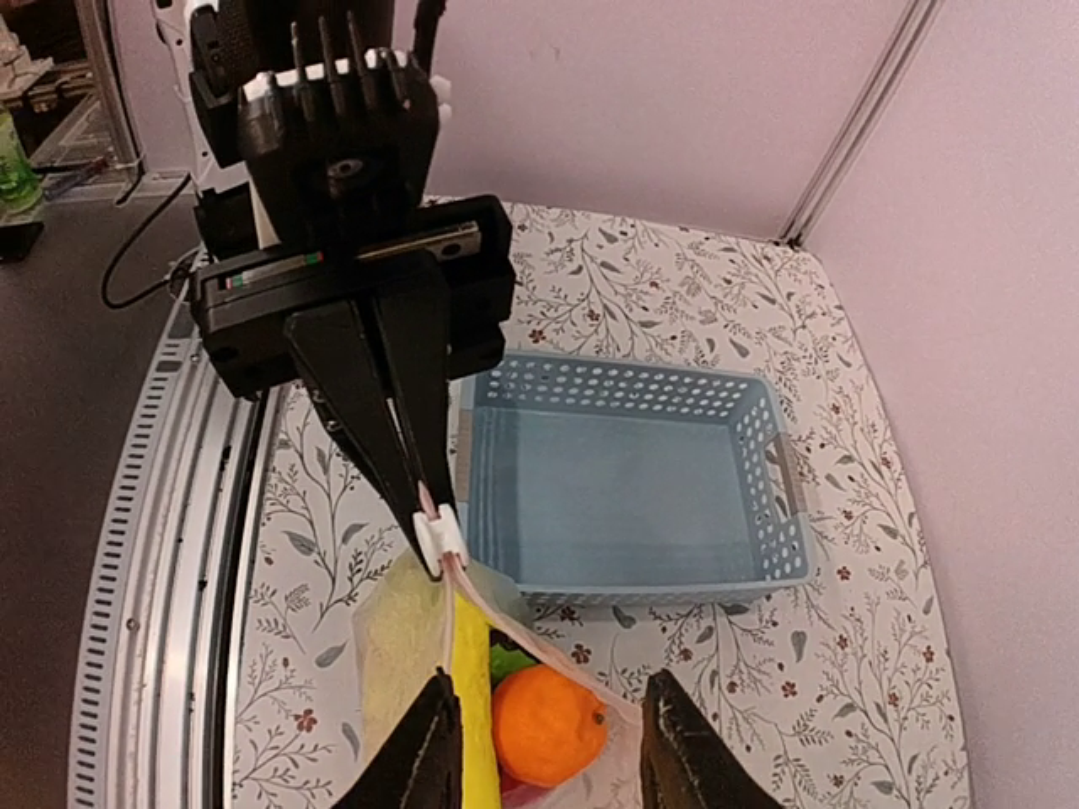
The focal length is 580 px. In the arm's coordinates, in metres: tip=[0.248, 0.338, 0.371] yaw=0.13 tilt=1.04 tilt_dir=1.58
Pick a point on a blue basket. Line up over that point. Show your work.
Blue basket: pixel (619, 481)
Where the gripper would land: (457, 729)
Gap right in the image ≈ 0.144 m
Gap up in the image ≈ 0.224 m
Image right, in the arm's axes = (cos(yaw), sin(yaw)) = (cos(0.13), sin(0.13)) = (0.992, 0.130)
Image up, in the arm's axes = (-sin(yaw), cos(yaw)) = (-0.130, 0.992)
Move = gap right × image right + gap up × image up = 0.144 × (0.992, 0.130) + 0.224 × (-0.130, 0.992) = (0.114, 0.241) m
Goal = tip + move = (0.248, 0.338) + (0.114, 0.241) = (0.362, 0.579) m
Distance to move = √(0.114² + 0.241²) = 0.267 m
Lined up before moving (within 0.02 m)? 0.267 ≥ 0.02, so no
